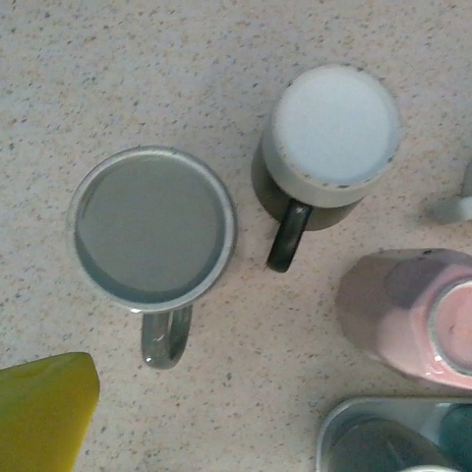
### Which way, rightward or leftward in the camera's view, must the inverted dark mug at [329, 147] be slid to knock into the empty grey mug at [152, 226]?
leftward

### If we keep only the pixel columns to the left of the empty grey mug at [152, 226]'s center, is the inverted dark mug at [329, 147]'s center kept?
no

